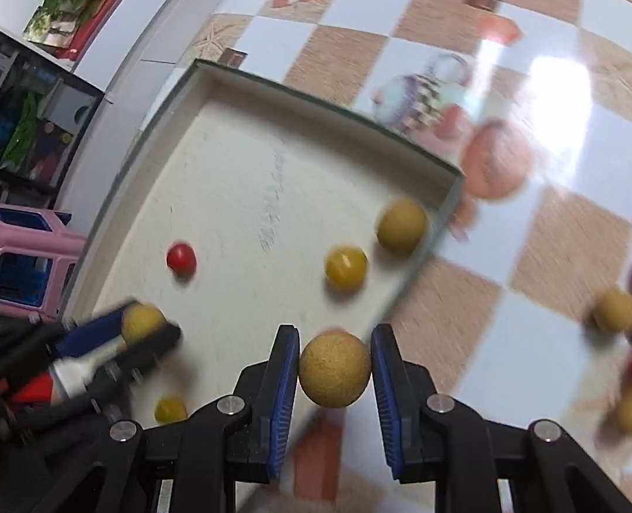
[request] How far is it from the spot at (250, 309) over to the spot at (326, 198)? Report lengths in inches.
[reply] 3.2 in
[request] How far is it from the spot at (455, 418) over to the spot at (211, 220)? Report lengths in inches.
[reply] 8.0 in
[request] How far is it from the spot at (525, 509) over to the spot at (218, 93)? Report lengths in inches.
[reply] 11.8 in
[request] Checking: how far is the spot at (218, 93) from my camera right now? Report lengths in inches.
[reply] 10.1 in
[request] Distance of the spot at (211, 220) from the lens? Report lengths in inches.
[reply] 9.3 in
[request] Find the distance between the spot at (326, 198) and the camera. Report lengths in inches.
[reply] 8.2 in
